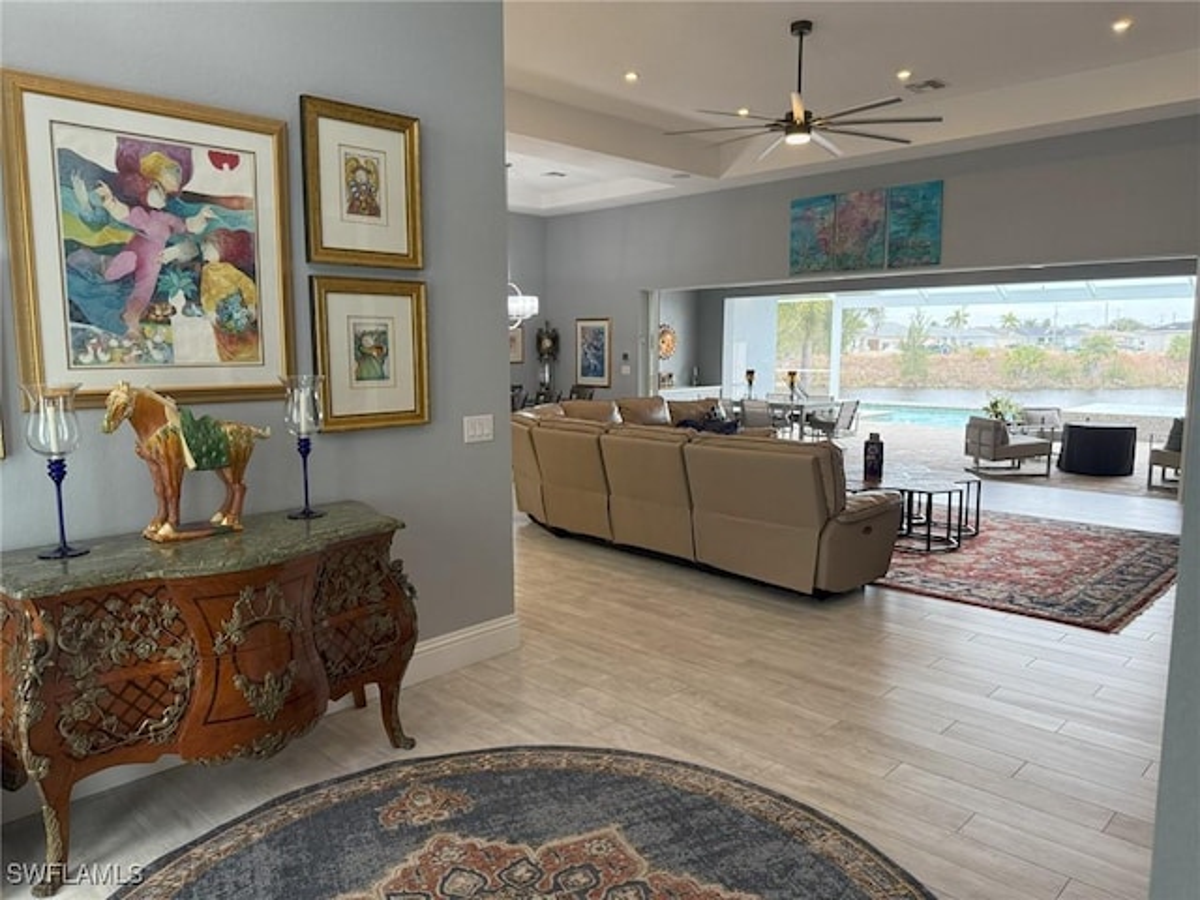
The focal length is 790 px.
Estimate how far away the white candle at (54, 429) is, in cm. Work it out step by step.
Edge pixels: (55, 401), (55, 456)
Real size ≈ 17.2 cm
Size in the image = 456 - 401 = 55 px
Distance from the camera = focal length × real size / size in the image = 790 × 17.2 / 55 = 247.1 cm
